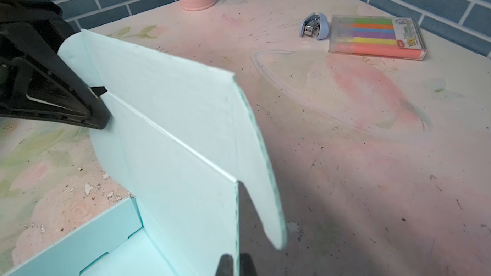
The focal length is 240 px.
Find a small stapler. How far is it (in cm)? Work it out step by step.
Pixel: (315, 25)
Endpoints: (301, 23), (328, 28)
Size in the image = √((328 − 301)² + (28 − 23)²) = 27 px
True size ≈ 4.8 cm
Depth = focal length × true size / size in the image = 240 × 4.8 / 27 = 42.7 cm
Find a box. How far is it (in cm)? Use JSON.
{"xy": [126, 274], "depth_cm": 22.1}
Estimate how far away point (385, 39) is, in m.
0.395
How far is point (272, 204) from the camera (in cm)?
7.5
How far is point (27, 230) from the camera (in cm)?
26.1
